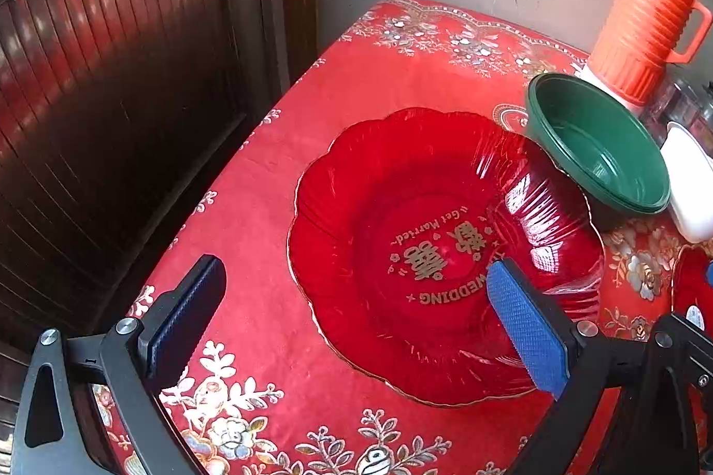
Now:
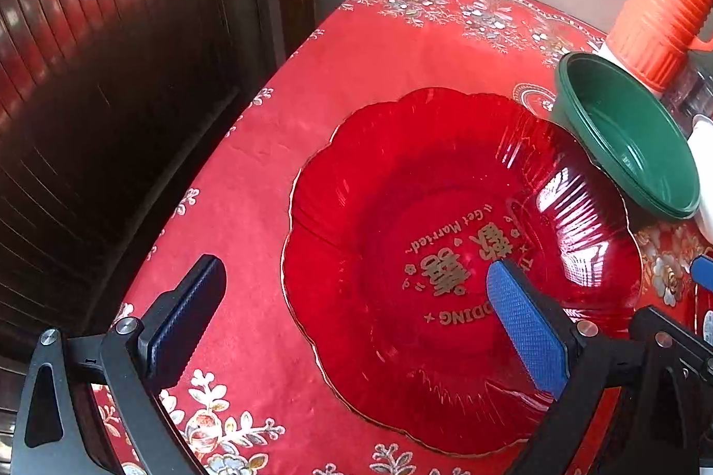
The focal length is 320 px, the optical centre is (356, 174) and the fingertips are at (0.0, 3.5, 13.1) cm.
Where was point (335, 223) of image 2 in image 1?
[332, 219]
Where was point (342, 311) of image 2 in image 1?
[337, 290]
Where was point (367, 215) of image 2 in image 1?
[358, 213]
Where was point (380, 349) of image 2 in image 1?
[369, 323]
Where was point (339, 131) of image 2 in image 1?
[335, 143]
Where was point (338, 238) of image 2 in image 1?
[335, 231]
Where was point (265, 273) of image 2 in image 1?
[272, 259]
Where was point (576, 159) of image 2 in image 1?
[544, 167]
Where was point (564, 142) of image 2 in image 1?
[533, 152]
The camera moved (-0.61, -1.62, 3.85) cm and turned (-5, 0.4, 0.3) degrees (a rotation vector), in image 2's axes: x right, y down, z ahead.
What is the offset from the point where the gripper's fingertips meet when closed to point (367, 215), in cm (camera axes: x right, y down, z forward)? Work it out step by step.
Same point in image 1: (358, 213)
Lens distortion: small
With the camera's turn undone = (358, 213) rotated by (5, -0.4, -0.3) degrees = (356, 185)
Parallax in y = 185 - 215 = -30 px
Pixels from centre = 185 - 174 = 11 px
Depth = (focal length * move down - pixels from centre * move ahead) / parallax = (320 * (-1.62) - 11 * 3.85) / (-30) = (-518.4 - 42.35) / (-30) = -560.75 / (-30) = 18.7 cm
Right of the camera = (x - centre x) * depth / focal length = (367 - 356) * 18.7 / 320 = 0.6 cm
Down from the camera = (y - centre y) * depth / focal length = (215 - 174) * 18.7 / 320 = 2.4 cm
Offset = (right, down, depth) - fingertips = (0.6, 2.4, 18.7) - (0.0, 3.5, 13.1) = (0.6, -1.1, 5.6) cm
Would the fingertips close on that exact spot? no
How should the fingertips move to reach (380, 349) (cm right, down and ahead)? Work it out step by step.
Same point in image 1: (369, 323)
Lens distortion: too large to triangulate
Estimated depth ~ 13.8 cm
Right of the camera ~ 1.1 cm
Down from the camera ~ 8.5 cm
Offset = (right, down, depth) - fingertips = (1.1, 8.5, 13.8) - (0.0, 3.5, 13.1) = (1.1, 5.0, 0.7) cm
Would the fingertips close on that exact spot? no
